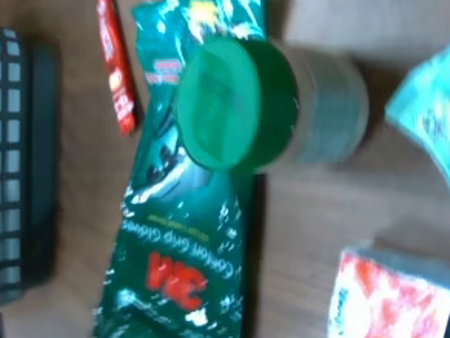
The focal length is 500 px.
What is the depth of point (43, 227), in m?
0.616
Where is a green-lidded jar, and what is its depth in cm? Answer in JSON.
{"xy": [272, 98], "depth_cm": 21.6}
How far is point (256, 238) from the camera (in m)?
0.337
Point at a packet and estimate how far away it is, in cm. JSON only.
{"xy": [168, 314], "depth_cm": 38.1}
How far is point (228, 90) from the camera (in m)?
0.229
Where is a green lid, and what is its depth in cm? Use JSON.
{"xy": [236, 90], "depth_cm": 22.5}
